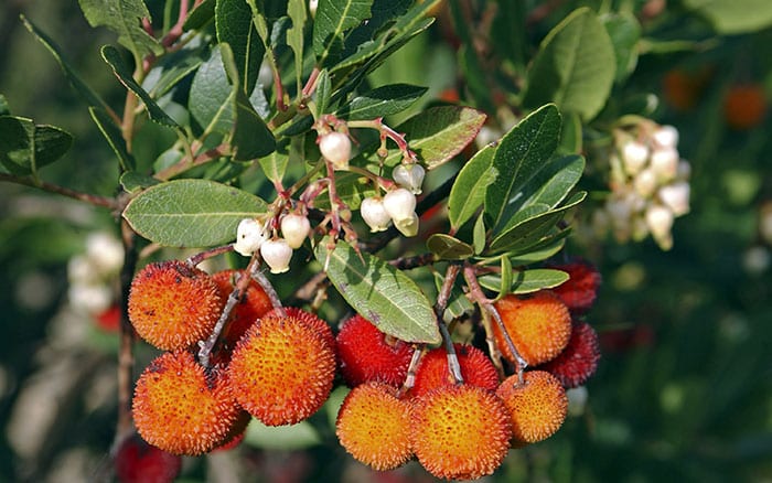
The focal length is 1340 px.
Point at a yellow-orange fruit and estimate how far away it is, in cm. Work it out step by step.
Pixel: (281, 369)
Endpoints: (277, 425), (287, 315)
Span in the image = √((287 − 277)² + (425 − 315)²) = 110 px
Real span ≈ 2.0 cm
Distance = focal length × real span ÷ span in the image = 1340 × 2.0 ÷ 110 = 24.4 cm
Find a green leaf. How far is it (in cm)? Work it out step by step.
Pixel: (191, 213)
Endpoints: (124, 216), (265, 208)
Span in the image = √((265 − 124)² + (216 − 208)²) = 141 px
Real span ≈ 2.7 cm
Distance = focal length × real span ÷ span in the image = 1340 × 2.7 ÷ 141 = 25.7 cm
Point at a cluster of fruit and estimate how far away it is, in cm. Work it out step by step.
Pixel: (367, 360)
Endpoints: (152, 363), (582, 383)
Span in the image = √((582 − 152)² + (383 − 363)²) = 430 px
Real span ≈ 8.2 cm
Distance = focal length × real span ÷ span in the image = 1340 × 8.2 ÷ 430 = 25.6 cm
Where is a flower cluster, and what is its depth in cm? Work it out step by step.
Pixel: (645, 184)
Endpoints: (638, 239), (653, 121)
Span in the image = √((653 − 638)² + (239 − 121)²) = 119 px
Real span ≈ 3.1 cm
Distance = focal length × real span ÷ span in the image = 1340 × 3.1 ÷ 119 = 34.9 cm
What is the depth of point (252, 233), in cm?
25.0
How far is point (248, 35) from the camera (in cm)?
25.4
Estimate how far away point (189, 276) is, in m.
0.258
